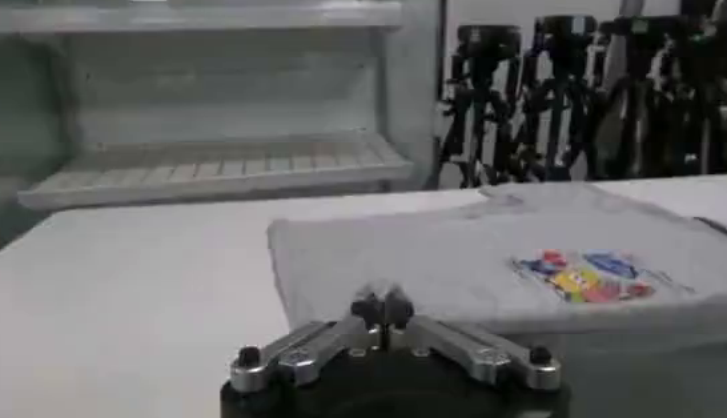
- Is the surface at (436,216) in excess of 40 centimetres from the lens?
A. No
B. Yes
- B
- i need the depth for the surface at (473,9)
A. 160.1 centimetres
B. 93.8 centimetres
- A
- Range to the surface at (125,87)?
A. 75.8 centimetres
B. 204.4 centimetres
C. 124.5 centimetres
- C
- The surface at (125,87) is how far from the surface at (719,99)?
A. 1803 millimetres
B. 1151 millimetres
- A
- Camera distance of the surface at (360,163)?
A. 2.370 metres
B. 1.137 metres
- B
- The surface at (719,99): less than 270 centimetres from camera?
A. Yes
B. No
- A
